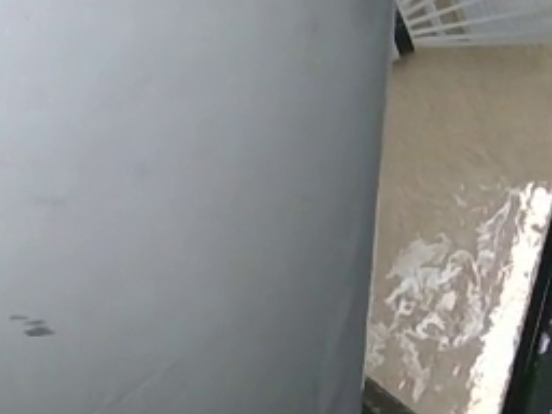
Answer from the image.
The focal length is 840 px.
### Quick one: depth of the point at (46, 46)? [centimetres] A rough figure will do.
6

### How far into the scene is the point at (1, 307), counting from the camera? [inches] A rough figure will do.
3

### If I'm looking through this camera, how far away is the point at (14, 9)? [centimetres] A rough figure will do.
6

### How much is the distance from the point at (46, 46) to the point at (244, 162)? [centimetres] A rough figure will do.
2

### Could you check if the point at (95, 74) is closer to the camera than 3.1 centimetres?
Nope

